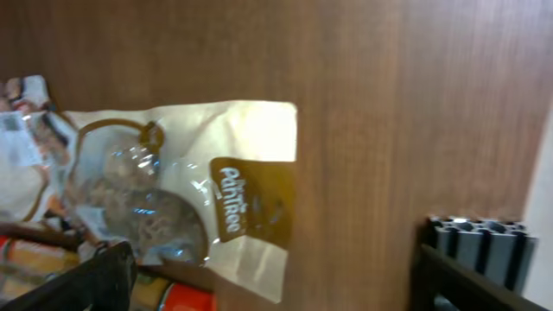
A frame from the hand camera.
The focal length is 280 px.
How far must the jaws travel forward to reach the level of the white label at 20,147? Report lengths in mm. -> Looks like 157 mm.
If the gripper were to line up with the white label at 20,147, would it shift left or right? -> My answer: left.
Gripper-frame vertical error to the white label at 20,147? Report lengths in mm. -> It's 26 mm down.
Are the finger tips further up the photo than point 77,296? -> Yes.
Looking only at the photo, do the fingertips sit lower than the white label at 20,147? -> Yes.
